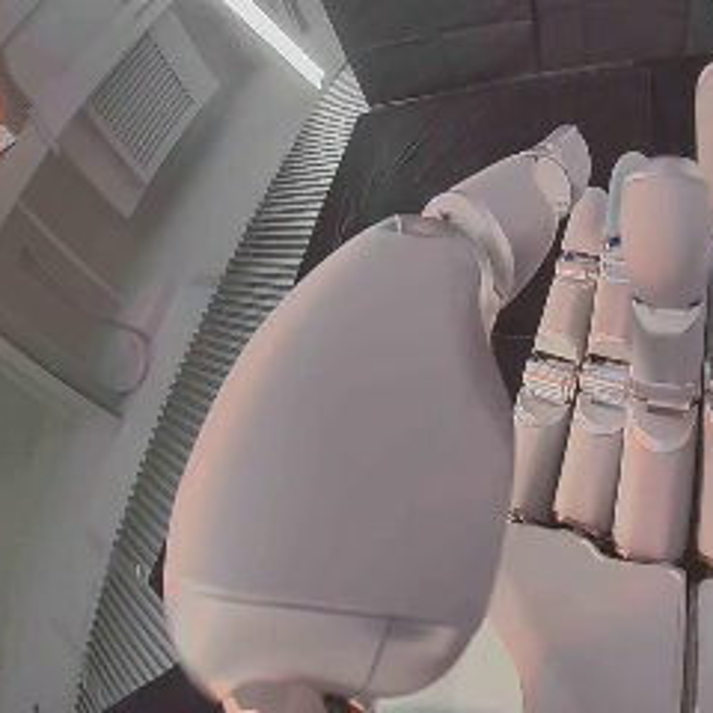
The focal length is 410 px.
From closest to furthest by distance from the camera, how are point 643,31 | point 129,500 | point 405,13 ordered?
point 643,31, point 405,13, point 129,500

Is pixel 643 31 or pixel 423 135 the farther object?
pixel 423 135

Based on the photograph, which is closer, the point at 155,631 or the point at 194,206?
the point at 155,631

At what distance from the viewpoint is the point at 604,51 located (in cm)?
88.5

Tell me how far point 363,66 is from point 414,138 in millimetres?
337

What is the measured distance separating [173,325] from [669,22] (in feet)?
6.394

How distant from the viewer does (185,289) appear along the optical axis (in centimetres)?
167.3

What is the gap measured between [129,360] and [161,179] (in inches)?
24.92

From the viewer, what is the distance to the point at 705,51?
68.8cm

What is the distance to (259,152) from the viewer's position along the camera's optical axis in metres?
1.858

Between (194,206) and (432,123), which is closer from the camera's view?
(432,123)

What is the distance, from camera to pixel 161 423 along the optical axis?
1528 mm

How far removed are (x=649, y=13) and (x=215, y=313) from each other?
169.7cm

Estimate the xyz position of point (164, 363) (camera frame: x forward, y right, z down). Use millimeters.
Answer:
(1610, -784, 39)

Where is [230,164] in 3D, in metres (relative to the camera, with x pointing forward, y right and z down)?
(1.808, -0.619, -0.689)

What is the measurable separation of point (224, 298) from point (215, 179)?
20.13 inches

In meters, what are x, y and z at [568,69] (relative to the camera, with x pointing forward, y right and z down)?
(0.981, 0.622, -0.708)

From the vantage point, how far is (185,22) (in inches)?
66.29

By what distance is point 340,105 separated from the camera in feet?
5.600

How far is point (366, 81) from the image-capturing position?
1388mm

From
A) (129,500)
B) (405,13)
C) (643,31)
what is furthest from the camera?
(129,500)

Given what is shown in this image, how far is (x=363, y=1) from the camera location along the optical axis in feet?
3.807

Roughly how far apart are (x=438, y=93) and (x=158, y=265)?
49.68 inches
